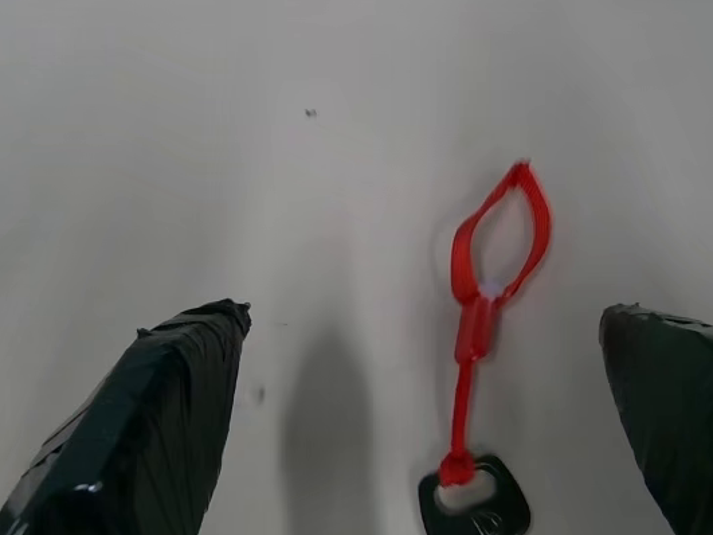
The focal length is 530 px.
### please estimate depth for the red keychain
Give it in metres. Number only.
0.148

### Looking at this photo, is the spot at x=257, y=288 or the spot at x=688, y=504 farther from where the picture was taken?
spot at x=257, y=288

### please estimate depth for the spot at x=191, y=331
Give it in metres. Number only.
0.079

### Find a black key. Give the pixel, then the depth in metres.
x=473, y=512, 0.112 metres

